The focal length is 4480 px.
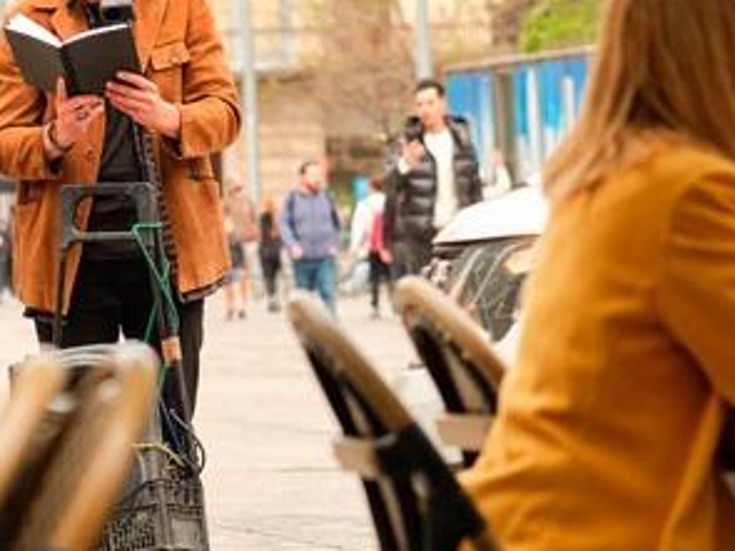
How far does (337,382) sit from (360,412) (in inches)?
2.6

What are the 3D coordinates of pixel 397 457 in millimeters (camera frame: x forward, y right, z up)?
(5736, 38, -233)

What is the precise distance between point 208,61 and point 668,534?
5894mm

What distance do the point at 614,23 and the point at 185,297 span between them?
5.51 metres

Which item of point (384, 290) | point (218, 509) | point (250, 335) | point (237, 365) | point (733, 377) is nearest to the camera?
point (733, 377)

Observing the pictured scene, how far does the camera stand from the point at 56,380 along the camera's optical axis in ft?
14.5

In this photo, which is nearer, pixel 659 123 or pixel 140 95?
pixel 659 123

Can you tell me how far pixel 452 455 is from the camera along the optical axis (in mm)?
11216

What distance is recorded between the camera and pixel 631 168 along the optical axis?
591cm

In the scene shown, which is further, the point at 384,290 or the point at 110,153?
the point at 384,290

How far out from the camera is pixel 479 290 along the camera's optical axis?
39.7 ft

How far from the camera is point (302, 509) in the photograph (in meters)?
17.3

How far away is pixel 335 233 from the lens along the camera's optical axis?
155 ft

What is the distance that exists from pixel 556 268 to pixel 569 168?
14cm

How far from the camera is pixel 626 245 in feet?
19.3

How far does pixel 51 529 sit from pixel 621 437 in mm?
1638

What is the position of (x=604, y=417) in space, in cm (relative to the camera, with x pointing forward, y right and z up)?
(585, 31, -19)

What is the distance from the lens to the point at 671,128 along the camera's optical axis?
596 centimetres

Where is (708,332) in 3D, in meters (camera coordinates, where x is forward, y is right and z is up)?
(5.81, 0.44, -0.07)

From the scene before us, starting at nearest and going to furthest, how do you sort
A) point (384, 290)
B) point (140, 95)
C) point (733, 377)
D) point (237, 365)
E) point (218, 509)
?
point (733, 377), point (140, 95), point (218, 509), point (237, 365), point (384, 290)

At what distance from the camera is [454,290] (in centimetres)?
1218

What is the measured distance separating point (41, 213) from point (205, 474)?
8.42m

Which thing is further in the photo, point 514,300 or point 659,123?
point 514,300
